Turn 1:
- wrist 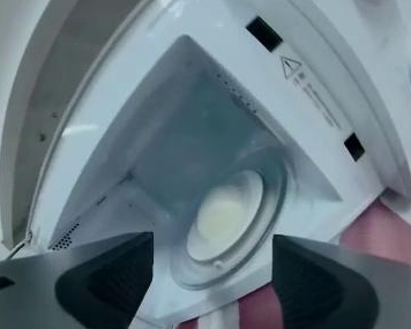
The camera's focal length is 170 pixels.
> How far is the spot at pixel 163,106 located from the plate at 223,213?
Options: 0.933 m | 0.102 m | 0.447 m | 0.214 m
0.214 m
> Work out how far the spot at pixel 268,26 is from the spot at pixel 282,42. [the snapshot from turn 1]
0.013 m
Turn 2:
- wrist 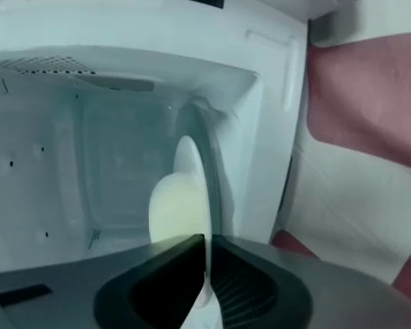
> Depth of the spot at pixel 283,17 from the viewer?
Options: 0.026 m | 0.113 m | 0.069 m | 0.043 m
0.069 m
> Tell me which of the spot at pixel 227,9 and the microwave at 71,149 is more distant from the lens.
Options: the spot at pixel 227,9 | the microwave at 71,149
the microwave at 71,149
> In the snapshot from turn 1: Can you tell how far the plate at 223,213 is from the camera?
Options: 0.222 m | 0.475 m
0.222 m
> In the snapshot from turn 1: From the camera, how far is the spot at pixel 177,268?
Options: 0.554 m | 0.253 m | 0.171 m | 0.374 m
0.253 m
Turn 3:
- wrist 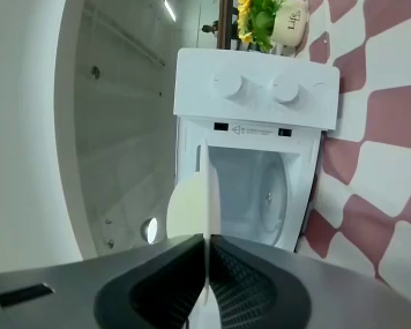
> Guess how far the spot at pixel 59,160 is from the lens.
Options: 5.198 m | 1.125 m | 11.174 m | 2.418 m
1.125 m
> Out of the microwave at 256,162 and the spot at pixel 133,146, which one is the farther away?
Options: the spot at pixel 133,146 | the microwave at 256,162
the spot at pixel 133,146
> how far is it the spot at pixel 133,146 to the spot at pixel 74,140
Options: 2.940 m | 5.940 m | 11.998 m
2.940 m
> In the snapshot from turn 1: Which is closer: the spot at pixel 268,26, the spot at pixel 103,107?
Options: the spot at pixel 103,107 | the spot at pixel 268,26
the spot at pixel 268,26
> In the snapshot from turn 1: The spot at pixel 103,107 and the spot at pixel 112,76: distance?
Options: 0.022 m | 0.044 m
0.022 m
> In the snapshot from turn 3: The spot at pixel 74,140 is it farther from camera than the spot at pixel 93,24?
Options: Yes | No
No
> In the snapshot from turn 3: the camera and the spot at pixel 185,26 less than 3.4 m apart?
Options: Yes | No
No
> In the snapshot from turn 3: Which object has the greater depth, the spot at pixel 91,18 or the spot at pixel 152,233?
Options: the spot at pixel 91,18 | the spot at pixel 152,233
the spot at pixel 152,233
